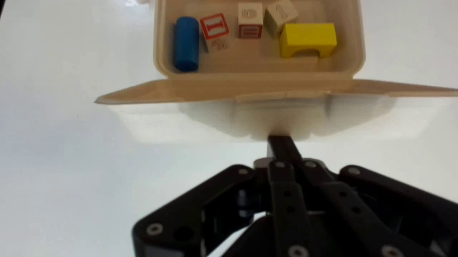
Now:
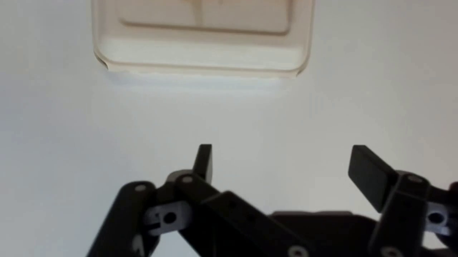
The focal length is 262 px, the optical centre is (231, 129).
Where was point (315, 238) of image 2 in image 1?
on the gripper
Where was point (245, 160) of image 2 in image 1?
hidden
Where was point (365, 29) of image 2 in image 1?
[442, 66]
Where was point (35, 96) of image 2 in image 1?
[105, 124]
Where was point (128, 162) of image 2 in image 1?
hidden
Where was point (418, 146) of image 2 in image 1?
out of view
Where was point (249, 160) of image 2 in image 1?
hidden
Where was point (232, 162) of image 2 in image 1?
hidden
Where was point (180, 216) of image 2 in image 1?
on the gripper
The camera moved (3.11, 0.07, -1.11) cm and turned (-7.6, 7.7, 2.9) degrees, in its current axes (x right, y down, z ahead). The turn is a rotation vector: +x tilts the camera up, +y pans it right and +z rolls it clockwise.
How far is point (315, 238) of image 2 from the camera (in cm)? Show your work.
In image 1: it moves with the camera, so can't triangulate
Estimated depth: about 8.3 cm
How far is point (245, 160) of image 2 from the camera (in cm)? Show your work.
In image 1: hidden, so can't triangulate
Estimated depth: about 31.9 cm
